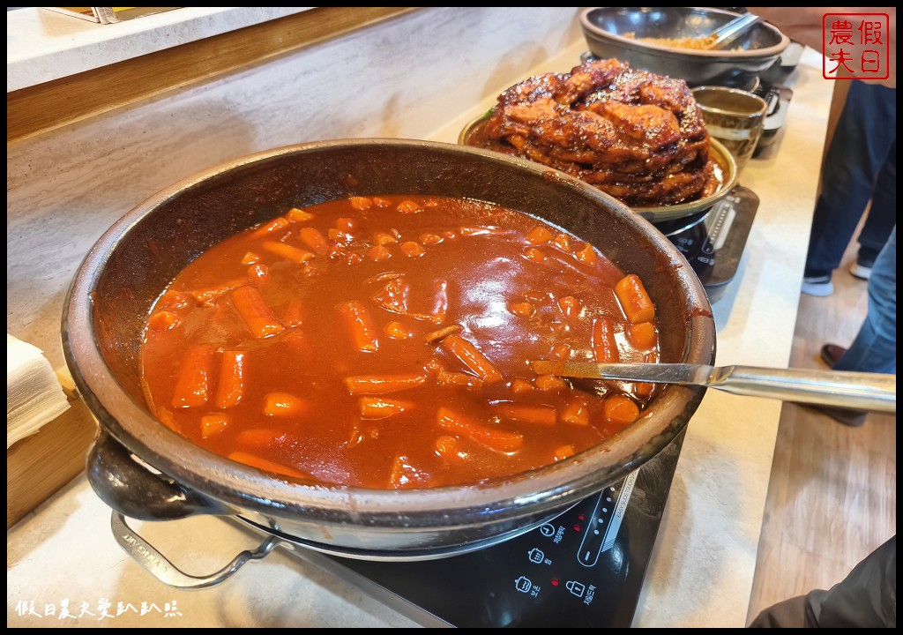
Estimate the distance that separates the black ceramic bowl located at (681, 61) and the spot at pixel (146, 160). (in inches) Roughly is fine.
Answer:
roughly 33 in
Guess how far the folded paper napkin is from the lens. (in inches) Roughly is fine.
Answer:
Approximately 24 in.
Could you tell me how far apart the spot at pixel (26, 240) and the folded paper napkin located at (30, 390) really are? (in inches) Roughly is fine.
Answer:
It comes to 7 in.
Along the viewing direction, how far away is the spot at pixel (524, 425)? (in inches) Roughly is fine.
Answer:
About 22 in.
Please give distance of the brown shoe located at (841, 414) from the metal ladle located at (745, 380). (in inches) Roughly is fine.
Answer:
About 48 in.
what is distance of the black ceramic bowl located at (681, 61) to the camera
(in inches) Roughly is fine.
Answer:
45 in or so.
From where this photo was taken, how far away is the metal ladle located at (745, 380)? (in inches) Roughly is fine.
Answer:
18 in or so.
